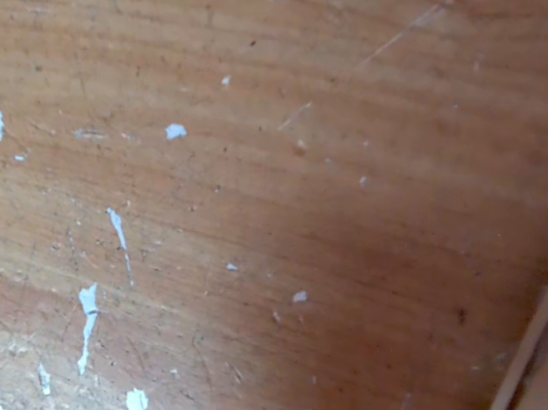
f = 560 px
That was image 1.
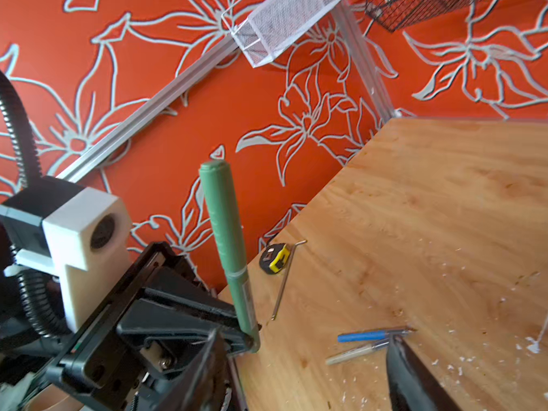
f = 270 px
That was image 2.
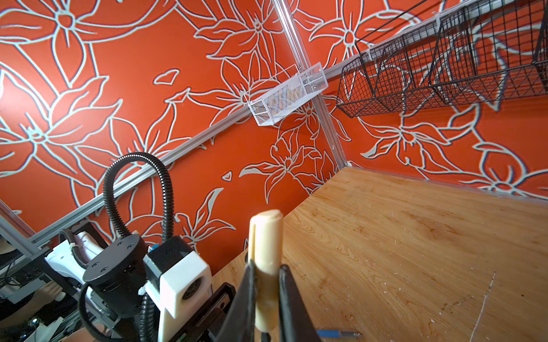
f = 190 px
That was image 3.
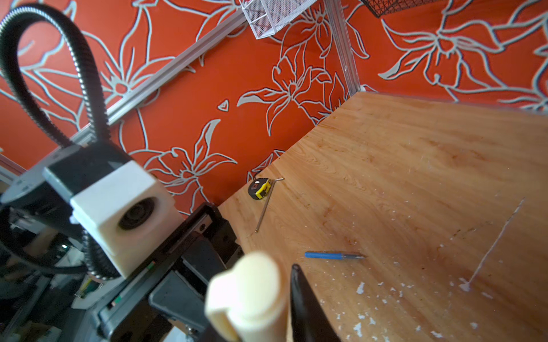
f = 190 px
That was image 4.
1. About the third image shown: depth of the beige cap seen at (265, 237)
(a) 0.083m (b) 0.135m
(a)
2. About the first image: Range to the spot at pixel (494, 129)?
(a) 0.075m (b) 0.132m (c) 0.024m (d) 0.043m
(b)
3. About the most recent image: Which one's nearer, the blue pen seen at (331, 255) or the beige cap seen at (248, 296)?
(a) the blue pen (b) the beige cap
(b)
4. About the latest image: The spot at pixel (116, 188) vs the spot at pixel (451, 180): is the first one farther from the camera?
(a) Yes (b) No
(b)
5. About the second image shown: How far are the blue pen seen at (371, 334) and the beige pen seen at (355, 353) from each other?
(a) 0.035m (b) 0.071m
(a)
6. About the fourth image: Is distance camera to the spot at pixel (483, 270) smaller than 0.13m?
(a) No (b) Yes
(a)
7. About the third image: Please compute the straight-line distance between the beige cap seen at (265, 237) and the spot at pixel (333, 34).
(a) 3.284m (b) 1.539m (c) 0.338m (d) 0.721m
(d)
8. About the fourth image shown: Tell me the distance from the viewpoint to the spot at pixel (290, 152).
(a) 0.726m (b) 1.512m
(a)
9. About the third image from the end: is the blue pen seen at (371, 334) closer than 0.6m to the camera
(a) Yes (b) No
(a)
